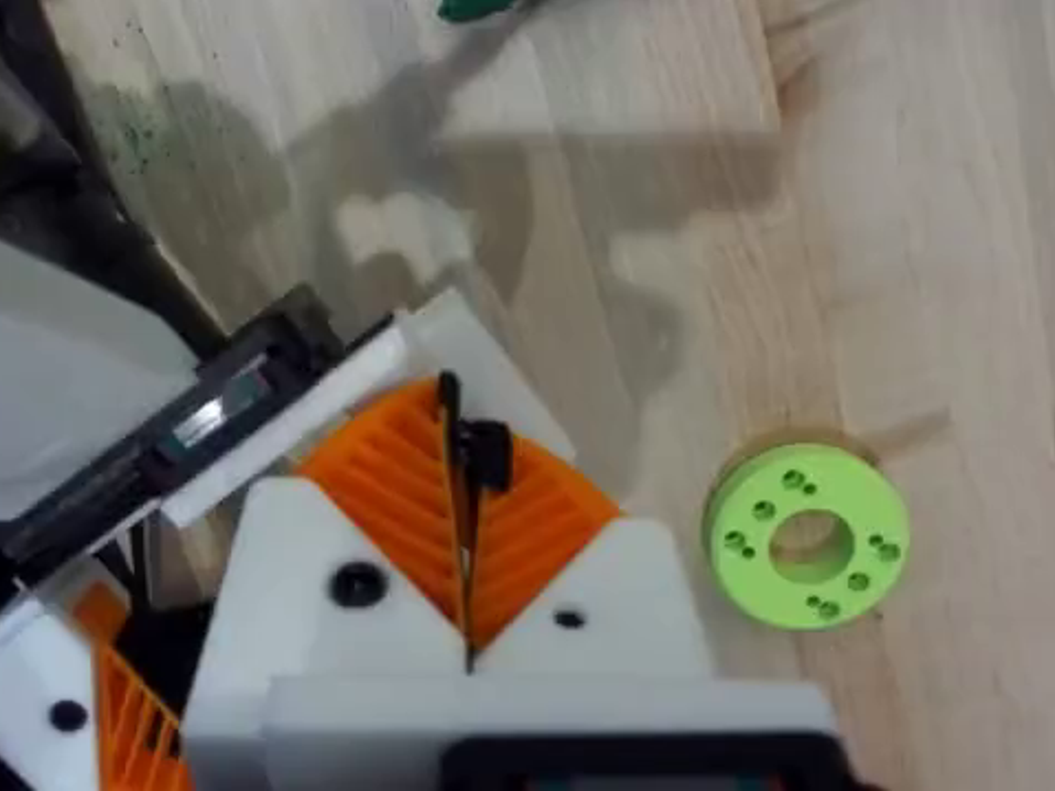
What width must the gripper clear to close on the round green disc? 8.7 cm
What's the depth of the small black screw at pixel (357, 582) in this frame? 14.3 cm
